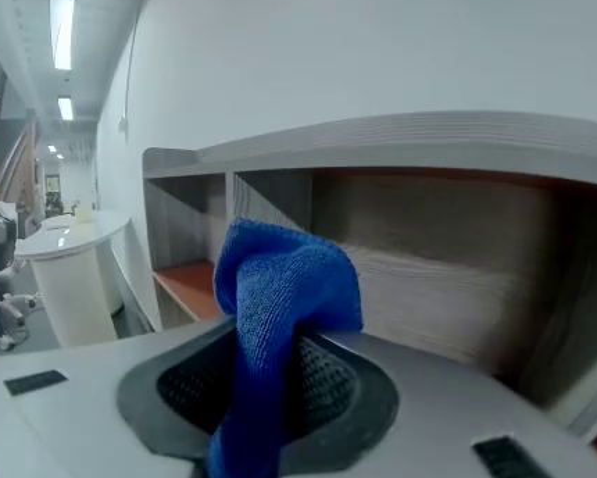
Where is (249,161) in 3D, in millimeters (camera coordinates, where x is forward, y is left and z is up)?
(156, 39, 62)

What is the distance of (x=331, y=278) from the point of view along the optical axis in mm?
102

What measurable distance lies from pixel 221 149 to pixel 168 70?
0.48 m

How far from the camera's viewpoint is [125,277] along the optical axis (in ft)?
4.90

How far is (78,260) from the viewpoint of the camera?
1.943 ft

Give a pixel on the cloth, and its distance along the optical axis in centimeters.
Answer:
(279, 311), 8.9 centimeters

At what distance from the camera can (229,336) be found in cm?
8.6

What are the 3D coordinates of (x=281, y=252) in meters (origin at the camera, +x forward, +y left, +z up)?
(0.105, 0.009, -0.007)

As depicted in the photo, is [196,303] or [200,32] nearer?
[196,303]

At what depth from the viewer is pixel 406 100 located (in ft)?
0.61

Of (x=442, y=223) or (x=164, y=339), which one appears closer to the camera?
(x=164, y=339)

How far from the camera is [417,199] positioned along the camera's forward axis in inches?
8.30

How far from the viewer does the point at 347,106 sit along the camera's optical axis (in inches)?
8.75

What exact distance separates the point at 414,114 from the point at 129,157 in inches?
50.89

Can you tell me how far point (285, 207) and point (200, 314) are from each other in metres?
0.20

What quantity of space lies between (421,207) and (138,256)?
134.8cm

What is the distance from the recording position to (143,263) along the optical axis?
37.56 inches

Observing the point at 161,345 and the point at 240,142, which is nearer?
the point at 161,345
